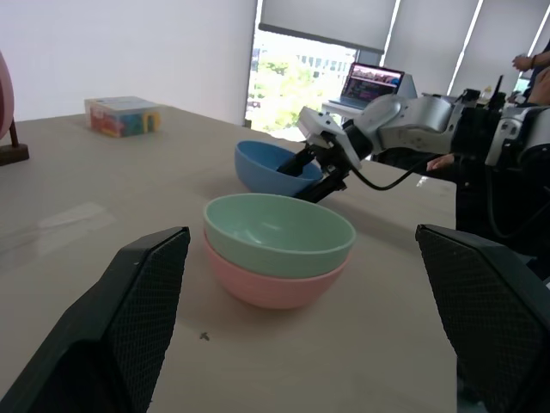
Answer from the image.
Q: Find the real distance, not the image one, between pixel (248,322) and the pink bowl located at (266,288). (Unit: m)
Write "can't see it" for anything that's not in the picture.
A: Approx. 0.036 metres
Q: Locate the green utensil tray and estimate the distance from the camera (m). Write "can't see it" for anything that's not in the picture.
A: can't see it
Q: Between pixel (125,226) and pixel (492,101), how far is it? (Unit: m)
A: Approx. 0.436 metres
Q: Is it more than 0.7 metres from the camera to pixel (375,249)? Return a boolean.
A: False
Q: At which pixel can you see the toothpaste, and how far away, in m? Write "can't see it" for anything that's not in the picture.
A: can't see it
